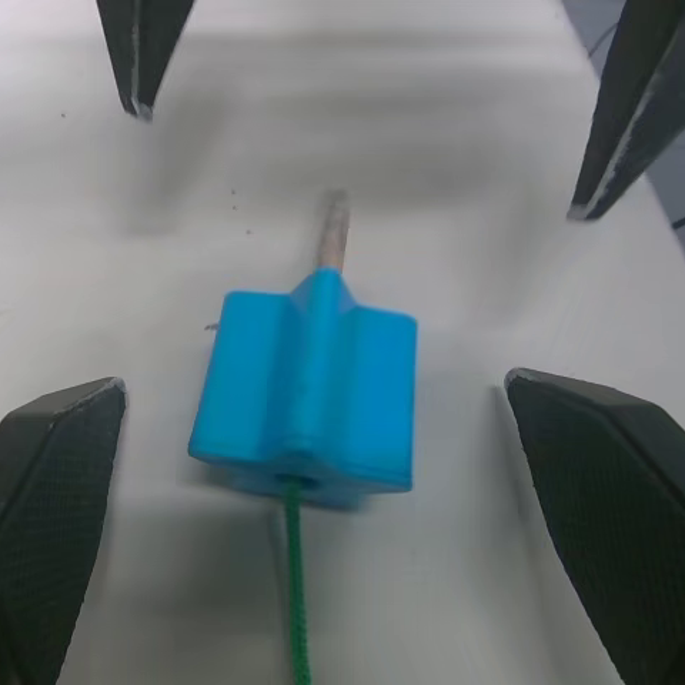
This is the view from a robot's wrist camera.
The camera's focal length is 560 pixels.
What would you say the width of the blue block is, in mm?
~32 millimetres
